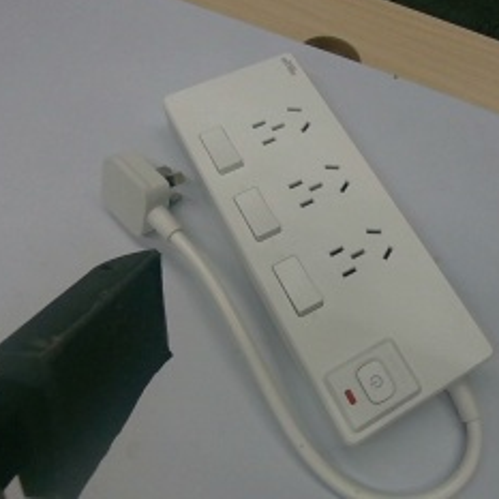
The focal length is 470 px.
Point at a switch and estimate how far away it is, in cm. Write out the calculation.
Pixel: (307, 300)
Edge pixels: (283, 259), (312, 310)
Apparent size = sqrt((312 - 283)^2 + (310 - 259)^2) = 59 px
Real size: about 2.9 cm
Depth = focal length * real size / apparent size = 470 * 2.9 / 59 = 23.1 cm
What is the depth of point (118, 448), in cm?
21.4
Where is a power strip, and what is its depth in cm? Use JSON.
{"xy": [373, 320], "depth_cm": 22.5}
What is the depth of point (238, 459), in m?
0.217
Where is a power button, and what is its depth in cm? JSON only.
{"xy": [373, 375], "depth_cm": 21.2}
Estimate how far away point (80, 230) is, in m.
0.255
